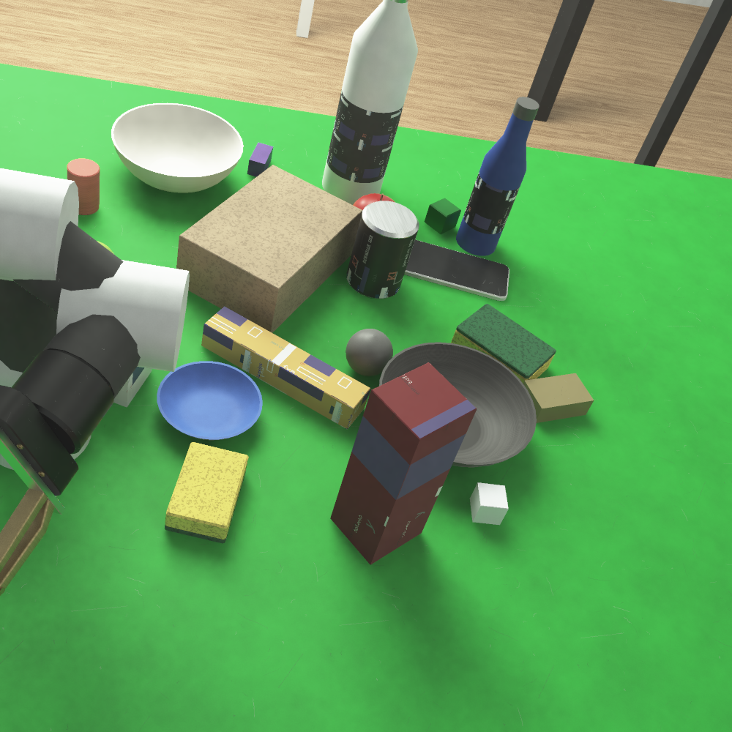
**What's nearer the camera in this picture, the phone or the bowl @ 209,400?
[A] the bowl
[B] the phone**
[A]

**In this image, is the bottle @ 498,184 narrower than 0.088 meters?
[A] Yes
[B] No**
[A]

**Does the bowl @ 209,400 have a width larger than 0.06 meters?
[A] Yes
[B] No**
[A]

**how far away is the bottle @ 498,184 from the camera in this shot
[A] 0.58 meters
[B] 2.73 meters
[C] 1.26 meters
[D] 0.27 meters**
[C]

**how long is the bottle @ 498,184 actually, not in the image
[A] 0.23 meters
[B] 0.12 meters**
[A]

